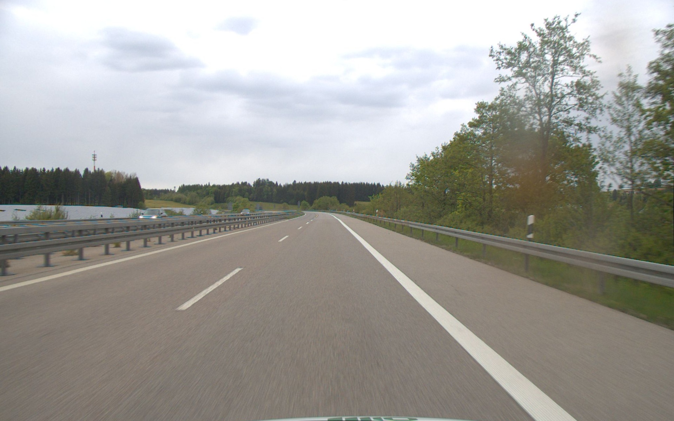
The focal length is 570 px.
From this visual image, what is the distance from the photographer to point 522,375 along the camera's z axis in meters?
5.33

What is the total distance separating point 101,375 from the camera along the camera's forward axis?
16.9 feet

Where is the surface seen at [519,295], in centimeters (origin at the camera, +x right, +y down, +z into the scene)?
(323, 155, 1038)

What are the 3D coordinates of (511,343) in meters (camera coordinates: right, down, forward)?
(1.97, 1.52, 6.62)

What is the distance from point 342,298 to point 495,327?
3186 mm

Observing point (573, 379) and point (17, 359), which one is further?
point (17, 359)

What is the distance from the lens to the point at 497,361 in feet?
19.1

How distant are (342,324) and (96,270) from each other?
842 centimetres

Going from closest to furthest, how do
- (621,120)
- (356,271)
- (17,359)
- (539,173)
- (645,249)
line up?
(17,359) < (356,271) < (645,249) < (621,120) < (539,173)

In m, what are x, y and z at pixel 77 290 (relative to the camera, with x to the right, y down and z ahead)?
(-4.87, 1.46, 10.40)

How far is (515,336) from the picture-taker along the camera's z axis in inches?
275

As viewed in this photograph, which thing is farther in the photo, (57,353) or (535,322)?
(535,322)

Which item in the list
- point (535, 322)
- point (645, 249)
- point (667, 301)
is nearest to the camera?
point (535, 322)

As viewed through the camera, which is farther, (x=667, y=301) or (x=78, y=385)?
(x=667, y=301)

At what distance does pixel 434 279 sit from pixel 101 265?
349 inches

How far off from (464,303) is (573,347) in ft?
10.2

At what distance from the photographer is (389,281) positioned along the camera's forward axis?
1213cm

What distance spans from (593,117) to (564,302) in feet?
83.5

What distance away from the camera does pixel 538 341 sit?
679cm

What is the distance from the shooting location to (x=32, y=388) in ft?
15.7

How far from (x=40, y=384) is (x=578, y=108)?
29.8 m

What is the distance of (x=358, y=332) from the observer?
23.2 feet

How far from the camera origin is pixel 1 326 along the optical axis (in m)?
7.19
